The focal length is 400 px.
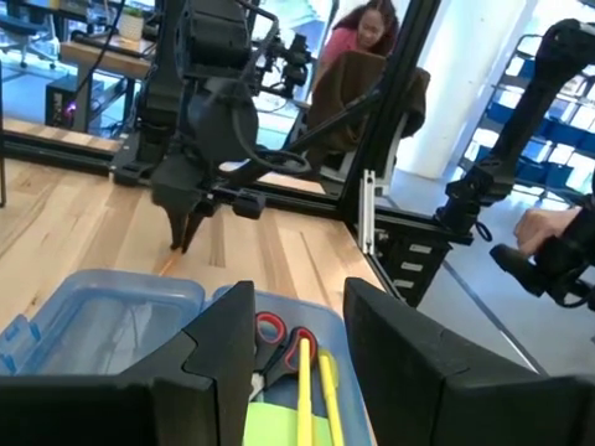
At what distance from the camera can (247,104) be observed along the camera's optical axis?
1.241 feet

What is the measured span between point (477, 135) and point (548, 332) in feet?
8.104

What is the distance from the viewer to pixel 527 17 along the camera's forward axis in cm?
397.6

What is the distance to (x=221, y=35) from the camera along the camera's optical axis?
0.393 metres

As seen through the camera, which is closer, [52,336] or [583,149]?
[52,336]

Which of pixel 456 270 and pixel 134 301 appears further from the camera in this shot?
pixel 456 270

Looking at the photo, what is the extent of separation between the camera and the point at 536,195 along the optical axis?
4.767m

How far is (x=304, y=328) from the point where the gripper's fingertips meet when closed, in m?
0.315

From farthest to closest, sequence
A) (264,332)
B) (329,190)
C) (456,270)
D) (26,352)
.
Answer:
1. (456,270)
2. (329,190)
3. (264,332)
4. (26,352)

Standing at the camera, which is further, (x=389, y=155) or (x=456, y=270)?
(x=456, y=270)

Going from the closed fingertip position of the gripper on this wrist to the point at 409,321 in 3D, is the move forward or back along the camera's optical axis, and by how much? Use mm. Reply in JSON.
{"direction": "back", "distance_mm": 29}

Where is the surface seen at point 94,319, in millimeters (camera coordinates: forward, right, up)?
(361, -192, -91)

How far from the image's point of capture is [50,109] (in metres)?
2.166

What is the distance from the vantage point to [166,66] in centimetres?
56.3

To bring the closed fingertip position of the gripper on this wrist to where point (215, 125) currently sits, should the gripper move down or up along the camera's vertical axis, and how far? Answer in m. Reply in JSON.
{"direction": "up", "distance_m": 0.111}

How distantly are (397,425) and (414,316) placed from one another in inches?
0.82

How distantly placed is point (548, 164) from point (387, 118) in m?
4.697

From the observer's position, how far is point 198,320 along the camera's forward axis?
7.8cm

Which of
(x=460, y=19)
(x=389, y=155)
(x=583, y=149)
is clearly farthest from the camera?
(x=583, y=149)

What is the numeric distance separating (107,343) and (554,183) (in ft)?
17.564

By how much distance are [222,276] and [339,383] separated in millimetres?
190

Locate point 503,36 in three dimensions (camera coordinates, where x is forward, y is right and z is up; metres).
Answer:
(4.004, 1.952, 1.778)

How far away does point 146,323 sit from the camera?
378mm

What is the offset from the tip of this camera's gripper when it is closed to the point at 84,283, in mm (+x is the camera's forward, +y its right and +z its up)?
(270, -212, -40)

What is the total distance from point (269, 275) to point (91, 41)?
1711 mm

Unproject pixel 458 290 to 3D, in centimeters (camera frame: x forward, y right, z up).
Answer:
(265.6, 101.6, -43.3)

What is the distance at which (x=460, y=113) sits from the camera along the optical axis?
14.064 feet
